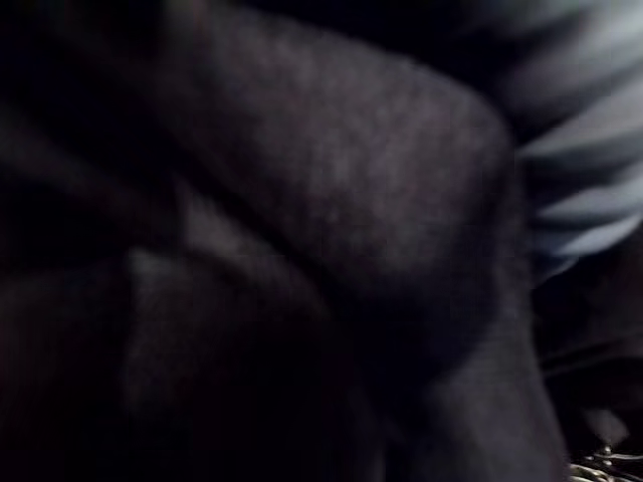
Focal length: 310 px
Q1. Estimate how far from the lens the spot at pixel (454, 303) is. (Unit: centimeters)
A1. 7.6 cm

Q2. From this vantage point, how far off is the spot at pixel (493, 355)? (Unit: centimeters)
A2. 7.3 cm

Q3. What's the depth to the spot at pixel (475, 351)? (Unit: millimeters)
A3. 71 mm

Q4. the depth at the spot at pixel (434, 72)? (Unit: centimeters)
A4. 7.4 cm

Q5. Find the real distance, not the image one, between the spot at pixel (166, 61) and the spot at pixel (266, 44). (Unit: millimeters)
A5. 27 mm

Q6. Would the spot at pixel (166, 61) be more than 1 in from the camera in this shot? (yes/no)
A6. yes

